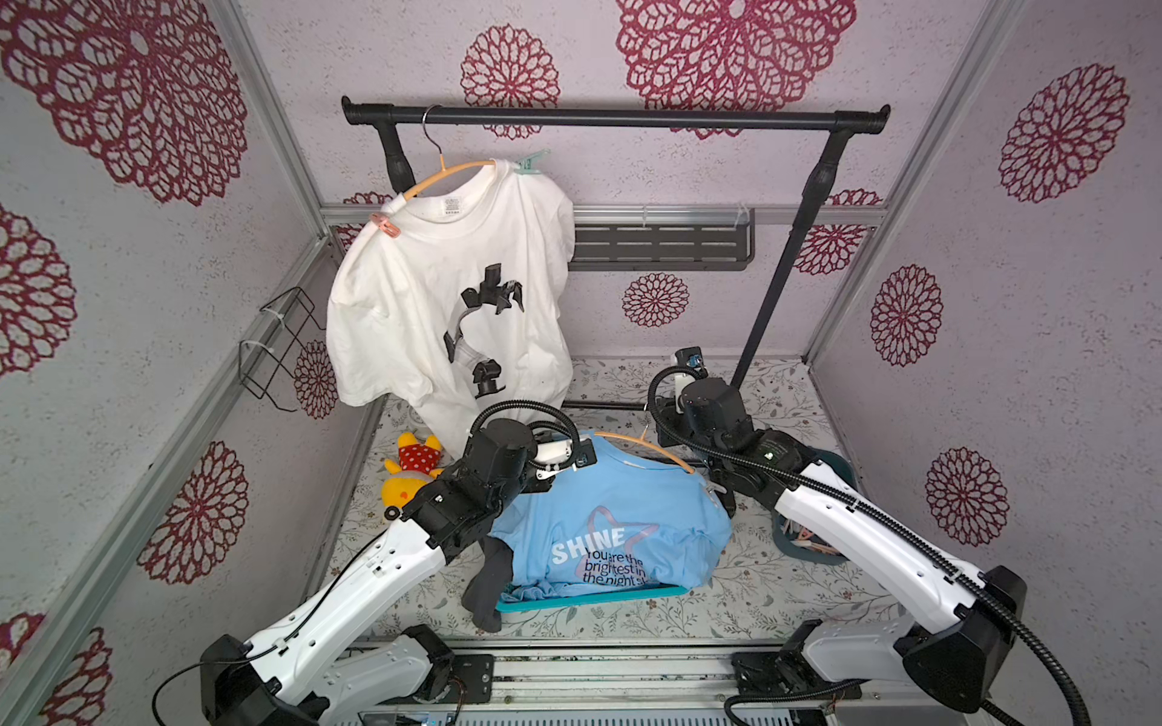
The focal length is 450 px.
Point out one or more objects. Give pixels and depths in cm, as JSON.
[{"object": "white t-shirt", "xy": [447, 309], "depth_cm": 73.7}, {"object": "pink clothespin", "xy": [387, 227], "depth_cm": 58.1}, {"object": "wooden hanger with metal hook", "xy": [446, 170], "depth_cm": 61.2}, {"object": "mint green clothespin", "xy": [525, 167], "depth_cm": 68.3}, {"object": "teal perforated tray", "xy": [553, 601], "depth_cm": 76.7}, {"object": "black clothes rack", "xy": [385, 117], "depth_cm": 55.7}]
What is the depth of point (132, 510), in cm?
54.8
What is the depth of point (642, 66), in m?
0.763
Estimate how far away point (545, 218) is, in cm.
76.4
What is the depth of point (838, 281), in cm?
109.5
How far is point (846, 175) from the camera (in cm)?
90.5
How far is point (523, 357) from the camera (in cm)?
94.2
